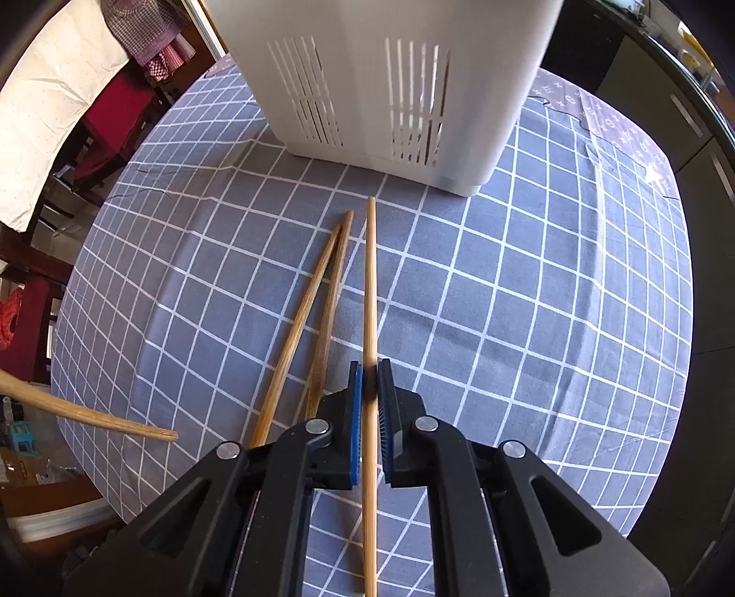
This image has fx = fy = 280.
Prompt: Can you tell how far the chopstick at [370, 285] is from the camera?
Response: 14.0 centimeters

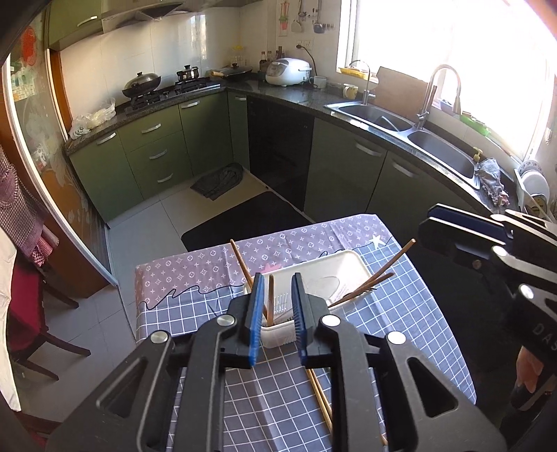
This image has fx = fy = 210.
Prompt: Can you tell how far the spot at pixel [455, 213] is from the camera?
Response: 9.3 centimeters

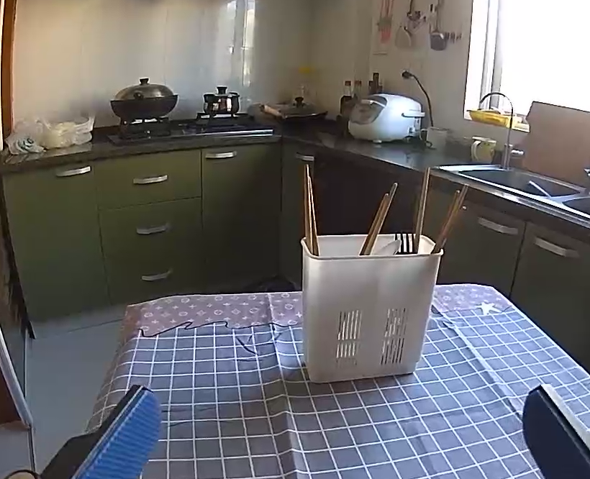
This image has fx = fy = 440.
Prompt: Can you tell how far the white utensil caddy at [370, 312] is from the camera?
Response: 45.8 centimeters

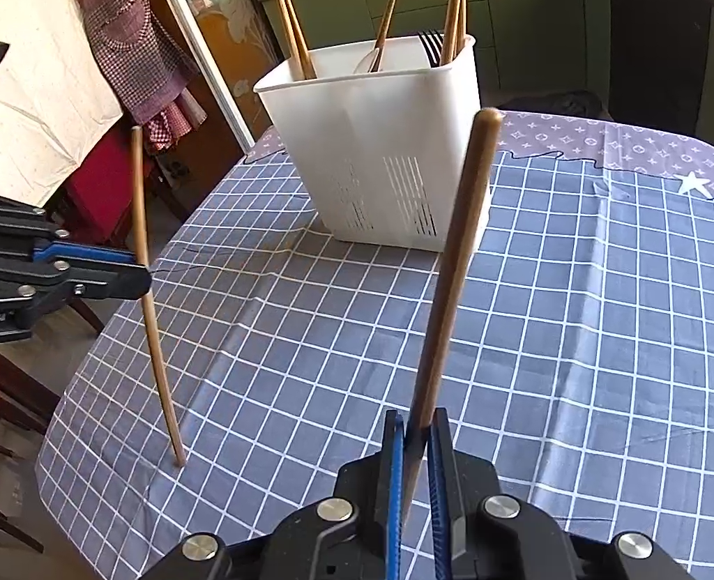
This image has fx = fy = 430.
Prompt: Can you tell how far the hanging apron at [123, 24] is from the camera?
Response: 95.3 centimeters

